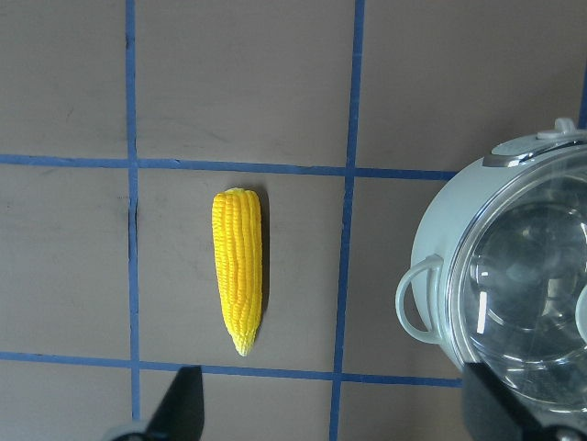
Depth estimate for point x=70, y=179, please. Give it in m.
about 0.476 m
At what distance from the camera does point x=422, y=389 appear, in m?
about 0.493 m
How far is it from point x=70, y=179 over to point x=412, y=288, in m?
about 0.404 m
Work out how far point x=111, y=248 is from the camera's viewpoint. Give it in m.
about 0.486 m
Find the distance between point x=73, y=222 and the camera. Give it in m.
about 0.483 m
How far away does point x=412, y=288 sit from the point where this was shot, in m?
about 0.477 m
